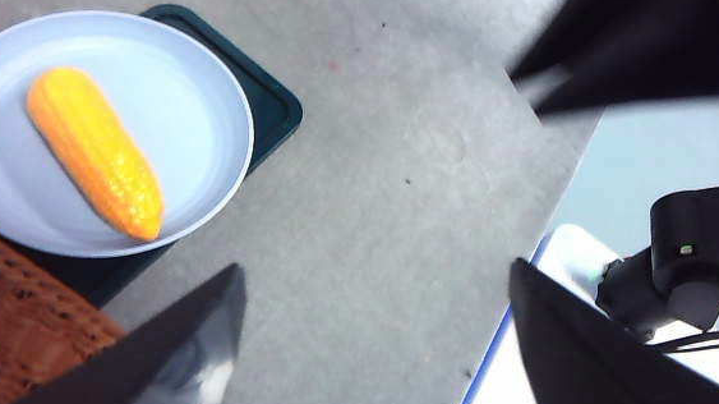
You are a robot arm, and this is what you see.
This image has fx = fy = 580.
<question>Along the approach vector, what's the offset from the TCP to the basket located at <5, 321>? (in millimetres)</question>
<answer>Around 153 mm forward.</answer>
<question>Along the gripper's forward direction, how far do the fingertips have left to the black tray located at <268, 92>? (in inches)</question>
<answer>It's 15.3 in.</answer>
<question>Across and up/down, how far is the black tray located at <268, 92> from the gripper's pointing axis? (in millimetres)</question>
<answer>Move the gripper 98 mm left and 71 mm down.</answer>
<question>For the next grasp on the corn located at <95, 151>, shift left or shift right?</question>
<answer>Confirmed: left.</answer>
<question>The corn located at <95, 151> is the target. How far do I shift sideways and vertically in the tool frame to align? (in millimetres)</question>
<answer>To center the corn located at <95, 151> on the tool axis, the gripper moves 192 mm left and 75 mm down.</answer>
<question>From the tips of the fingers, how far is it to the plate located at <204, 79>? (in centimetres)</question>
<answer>40.0 cm from the fingertips.</answer>
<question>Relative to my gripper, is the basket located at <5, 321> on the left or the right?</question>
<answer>Looks like left.</answer>
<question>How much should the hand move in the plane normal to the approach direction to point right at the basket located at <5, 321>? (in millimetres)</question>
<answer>Aligning the claw with the basket located at <5, 321> in the end effector's frame takes 201 mm left and 131 mm down.</answer>
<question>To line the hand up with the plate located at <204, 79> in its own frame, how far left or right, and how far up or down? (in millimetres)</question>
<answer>In gripper coordinates, pointing the fingers straight at the plate located at <204, 79> calls for a shift of 147 mm left and 54 mm down.</answer>
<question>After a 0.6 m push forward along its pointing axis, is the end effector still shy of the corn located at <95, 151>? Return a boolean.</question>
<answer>False</answer>
